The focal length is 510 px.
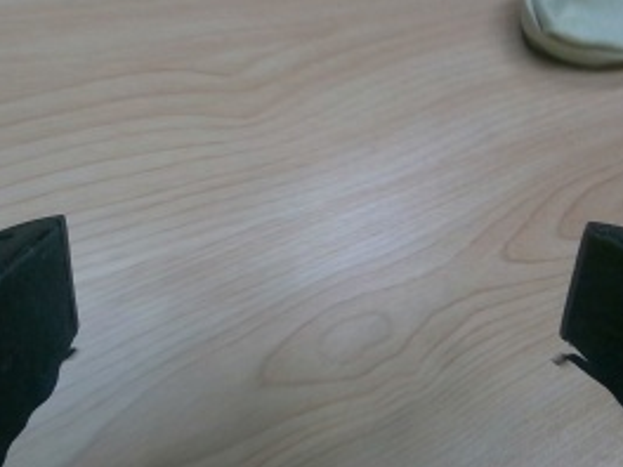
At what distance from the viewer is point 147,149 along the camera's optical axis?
0.178 m

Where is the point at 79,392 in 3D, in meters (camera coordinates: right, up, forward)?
(-0.060, -0.041, 0.128)

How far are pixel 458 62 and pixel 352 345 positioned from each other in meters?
0.161

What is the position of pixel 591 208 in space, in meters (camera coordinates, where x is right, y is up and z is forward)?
(0.109, 0.010, 0.209)

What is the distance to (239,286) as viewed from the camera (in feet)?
0.511

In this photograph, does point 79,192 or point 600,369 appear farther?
point 79,192

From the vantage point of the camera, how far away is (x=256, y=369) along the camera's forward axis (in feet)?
0.467

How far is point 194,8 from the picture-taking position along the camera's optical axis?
0.760 ft

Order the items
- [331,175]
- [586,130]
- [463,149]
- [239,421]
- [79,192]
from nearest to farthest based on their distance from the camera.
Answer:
[239,421] < [79,192] < [331,175] < [463,149] < [586,130]

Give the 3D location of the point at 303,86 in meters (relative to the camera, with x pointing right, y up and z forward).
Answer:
(-0.004, 0.062, 0.215)

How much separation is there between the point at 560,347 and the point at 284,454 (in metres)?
0.095

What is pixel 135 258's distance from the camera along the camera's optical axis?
15.3 cm

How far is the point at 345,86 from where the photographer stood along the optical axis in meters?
0.221

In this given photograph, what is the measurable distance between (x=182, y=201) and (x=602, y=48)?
22.6 cm

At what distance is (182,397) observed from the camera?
0.438 ft

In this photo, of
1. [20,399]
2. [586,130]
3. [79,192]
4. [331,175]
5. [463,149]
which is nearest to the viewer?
[20,399]

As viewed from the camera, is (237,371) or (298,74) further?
(298,74)

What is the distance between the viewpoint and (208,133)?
0.620 ft

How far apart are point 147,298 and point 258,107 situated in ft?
0.305

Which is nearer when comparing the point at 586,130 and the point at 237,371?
the point at 237,371

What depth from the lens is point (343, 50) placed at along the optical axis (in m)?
0.235

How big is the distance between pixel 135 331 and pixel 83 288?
2.0 centimetres

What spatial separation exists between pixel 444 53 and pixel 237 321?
17.5 centimetres
